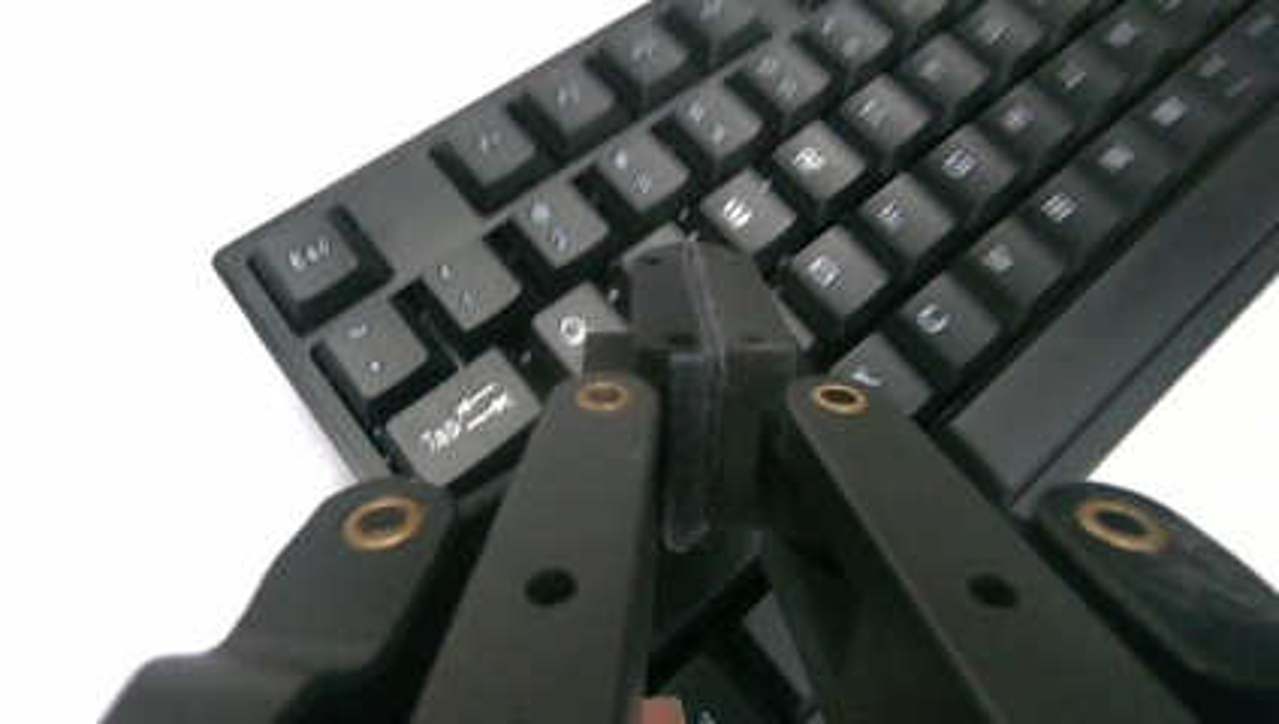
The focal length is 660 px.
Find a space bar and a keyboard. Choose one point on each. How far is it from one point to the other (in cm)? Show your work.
Space bar: at (1009, 429), depth: about 10.9 cm
Keyboard: at (978, 173), depth: about 12.5 cm
Gap across the image: about 4.8 cm
Depth gap = 12.5 - 10.9 = 1.6 cm
Straight-line distance = sqrt(gap across the image^2 + depth gap^2) = sqrt(4.8^2 + 1.6^2) = 5.1 cm
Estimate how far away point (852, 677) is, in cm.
6.5
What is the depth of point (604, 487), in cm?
6.4
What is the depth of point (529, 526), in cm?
5.9
